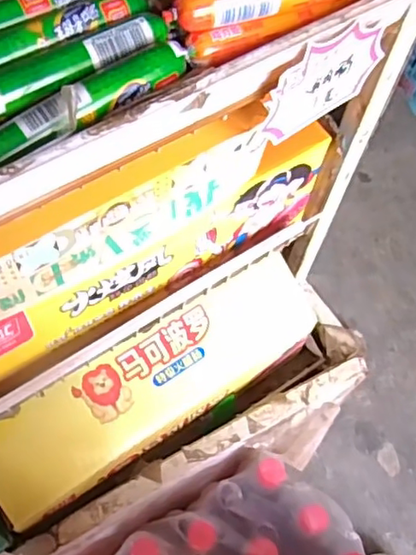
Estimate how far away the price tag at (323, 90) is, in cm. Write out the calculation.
Edge pixels: (265, 106), (385, 31)
Actual span ≈ 8.5 cm
Span in pixels = sqrt((385 - 265)^2 + (106 - 31)^2) = 142 px
Focal length ≈ 590 px
Depth = focal length * actual span / span in pixels = 590 * 8.5 / 142 = 35.3 cm
